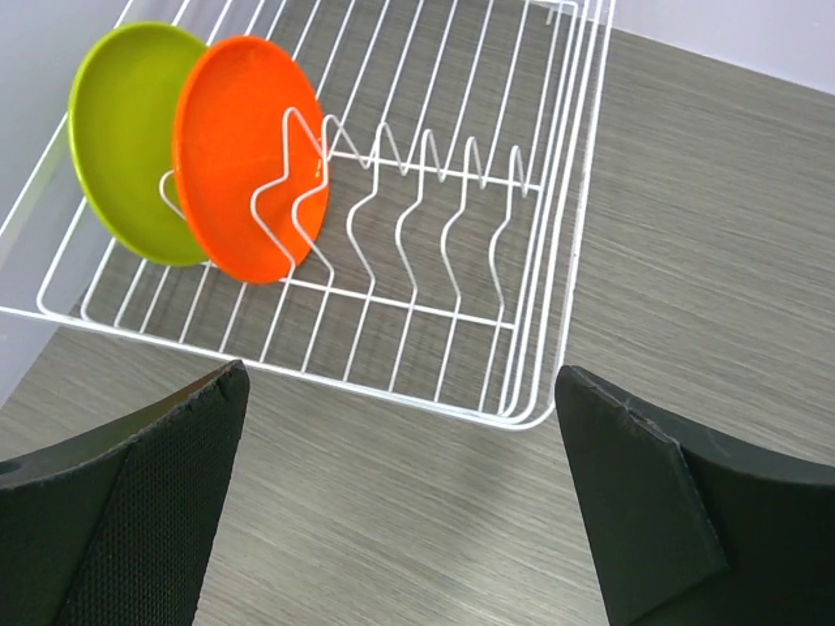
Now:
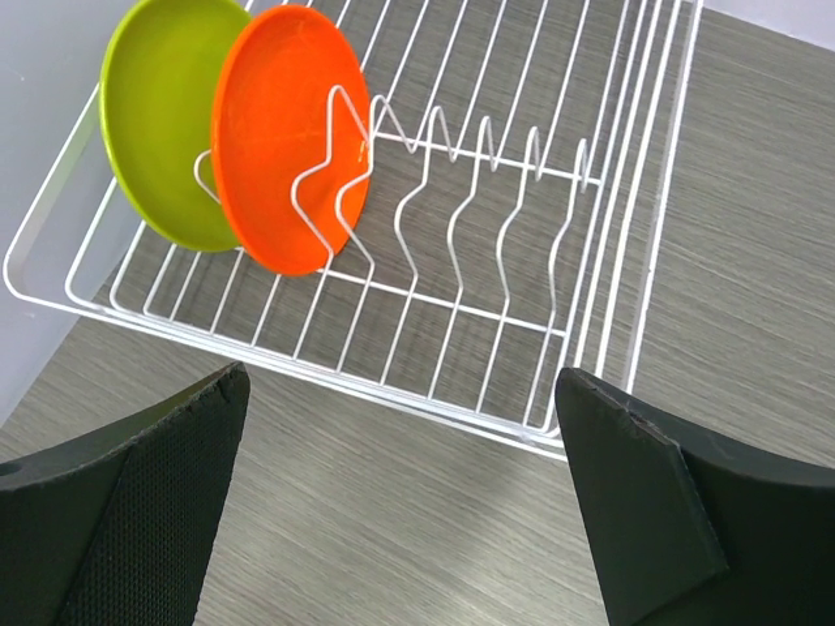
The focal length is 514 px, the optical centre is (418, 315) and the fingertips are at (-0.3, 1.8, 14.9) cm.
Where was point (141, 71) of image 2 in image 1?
[108, 98]
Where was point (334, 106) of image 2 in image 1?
[289, 126]
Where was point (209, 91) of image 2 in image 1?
[173, 118]
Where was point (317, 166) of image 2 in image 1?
[275, 180]
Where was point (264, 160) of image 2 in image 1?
[225, 176]
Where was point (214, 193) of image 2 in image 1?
[179, 209]
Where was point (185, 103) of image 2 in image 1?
[151, 129]
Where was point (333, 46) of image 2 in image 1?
[286, 73]
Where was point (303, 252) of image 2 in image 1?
[266, 262]
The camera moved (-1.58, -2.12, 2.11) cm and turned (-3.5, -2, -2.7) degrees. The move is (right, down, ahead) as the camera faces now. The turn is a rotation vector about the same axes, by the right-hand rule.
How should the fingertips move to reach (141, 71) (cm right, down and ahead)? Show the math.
Same point in image 1: (108, 98)
Lens distortion: small
Without the rotation = (108, 98) rotated by (3.5, 2, 2.7) degrees = (135, 51)
Shift in y = 51 − 71 = -20 px
Pixels from centre = 51 − 315 = -264 px
Depth = (focal length × move down − pixels from centre × move ahead) ÷ shift = (514 × (-2.12) − (-264) × 2.11) ÷ (-20) = (-1089.68 − (-557.04)) ÷ (-20) = -532.64 ÷ (-20) = 26.6 cm
Right of the camera ≈ -14.6 cm
Down from the camera ≈ -12.9 cm
From the fingertips = (right, down, depth) − fingertips = (-14.6, -12.9, 26.6) − (-0.3, 1.8, 14.9) = (-14.3, -14.7, 11.7) cm
Between the fingers? no
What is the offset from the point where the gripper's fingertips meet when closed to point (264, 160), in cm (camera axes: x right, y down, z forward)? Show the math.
Same point in image 1: (225, 176)
Lens distortion: small
Without the rotation = (225, 176) rotated by (3.5, 2, 2.7) degrees = (249, 135)
Shift in y = 135 − 160 = -25 px
Pixels from centre = 135 − 315 = -180 px
Depth = (focal length × move down − pixels from centre × move ahead) ÷ shift = (514 × (-2.12) − (-180) × 2.11) ÷ (-25) = (-1089.68 − (-379.8)) ÷ (-25) = -709.88 ÷ (-25) = 28.4 cm
Right of the camera = (x − centre x) × depth ÷ focal length = (264 − 418) × 28.4 ÷ 514 = -8.5 cm
Down from the camera = (y − centre y) × depth ÷ focal length = (160 − 315) × 28.4 ÷ 514 = -8.6 cm
From the fingertips = (right, down, depth) − fingertips = (-8.5, -8.6, 28.4) − (-0.3, 1.8, 14.9) = (-8.2, -10.4, 13.5) cm
Between the fingers? no
